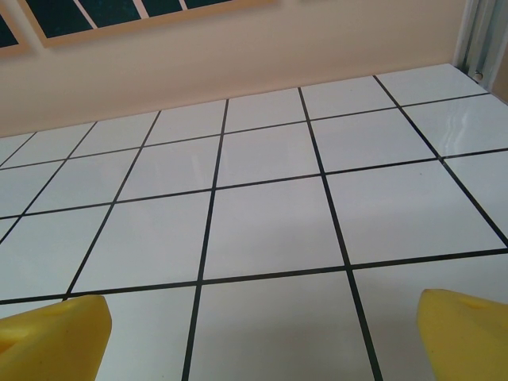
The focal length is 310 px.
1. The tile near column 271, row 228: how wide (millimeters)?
95 millimeters
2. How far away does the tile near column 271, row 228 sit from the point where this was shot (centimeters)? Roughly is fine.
24 centimeters
